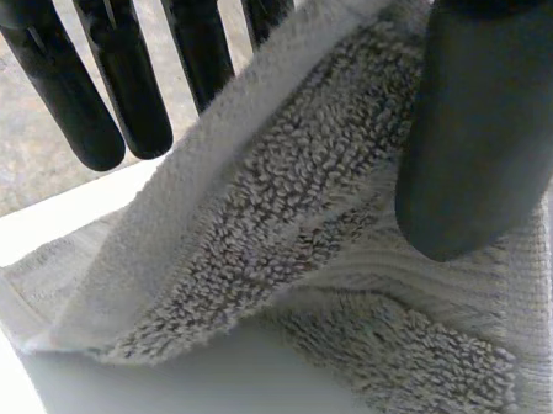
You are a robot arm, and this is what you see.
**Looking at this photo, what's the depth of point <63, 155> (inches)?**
about 23.3 in

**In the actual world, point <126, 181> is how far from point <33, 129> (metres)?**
about 0.129 m

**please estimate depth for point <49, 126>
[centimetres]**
about 57.7 cm

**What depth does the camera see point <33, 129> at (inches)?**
about 22.4 in

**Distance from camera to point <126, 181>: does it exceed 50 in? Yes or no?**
no

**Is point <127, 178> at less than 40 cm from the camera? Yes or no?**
no

